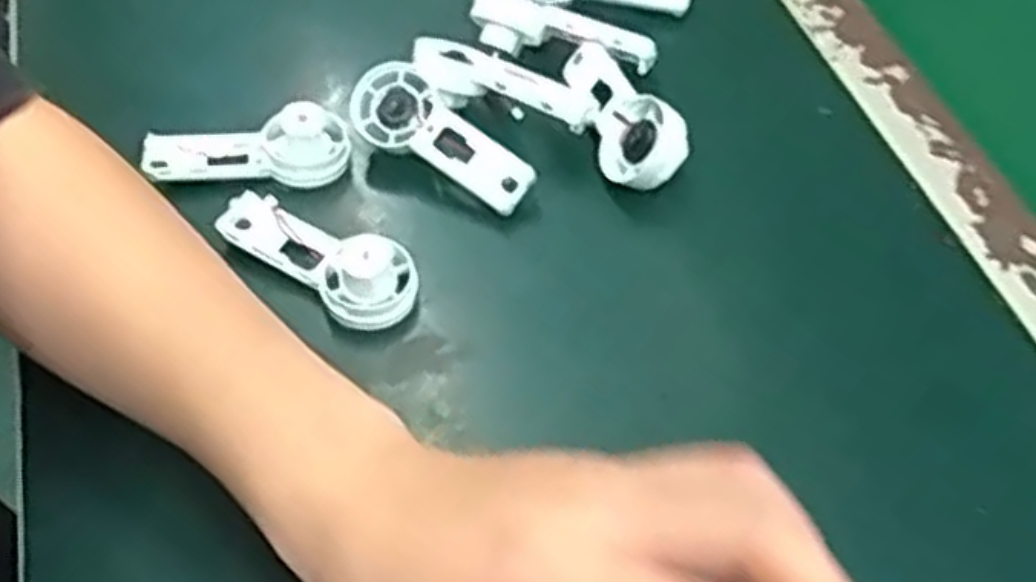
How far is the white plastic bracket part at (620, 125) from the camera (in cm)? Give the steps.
Endpoints: (562, 69), (680, 169)
True span ~ 7.2 cm
Span in the image = sqrt((680 - 562)**2 + (169 - 69)**2) = 155 px
Focal length ~ 1040 px
Depth = focal length * true span / span in the image = 1040 * 7.2 / 155 = 48.3 cm
